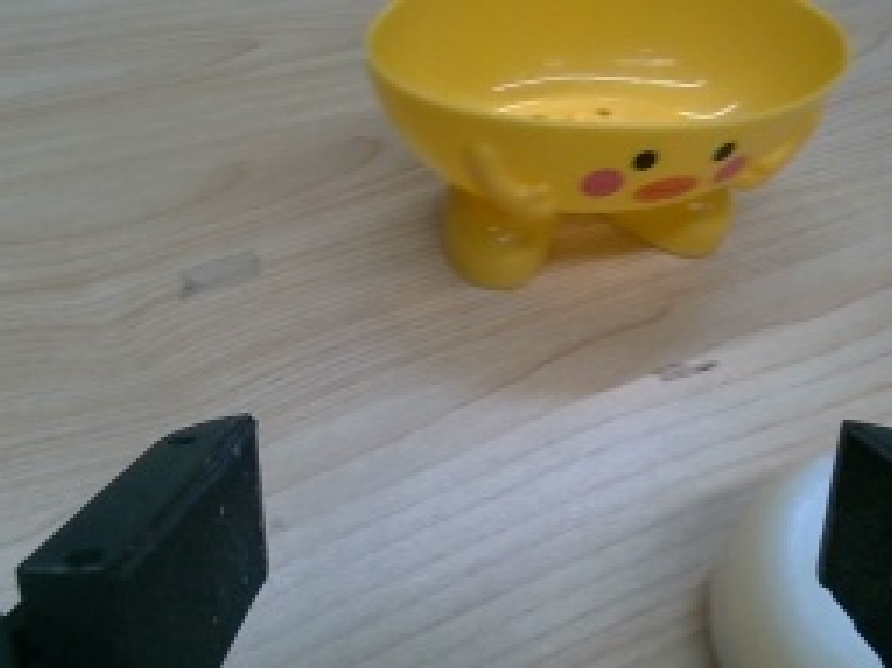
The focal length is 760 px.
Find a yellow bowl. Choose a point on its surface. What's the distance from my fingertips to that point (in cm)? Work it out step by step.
Where the fingertips would meet: at (533, 470), depth ~ 11.4 cm
Yellow bowl: at (666, 131), depth ~ 16.4 cm
Ahead = object depth - fingertip depth = 16.4 - 11.4 = 5.0 cm
Right of the fingertips ~ 3.3 cm
Down from the fingertips ~ -7.0 cm
Straight-line distance = sqrt(ahead**2 + right**2 + down**2) = sqrt(5.0**2 + 3.3**2 + (-7.0)**2) = 9.2 cm
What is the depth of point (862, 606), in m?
0.087
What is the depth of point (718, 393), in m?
0.199
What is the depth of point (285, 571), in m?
0.158
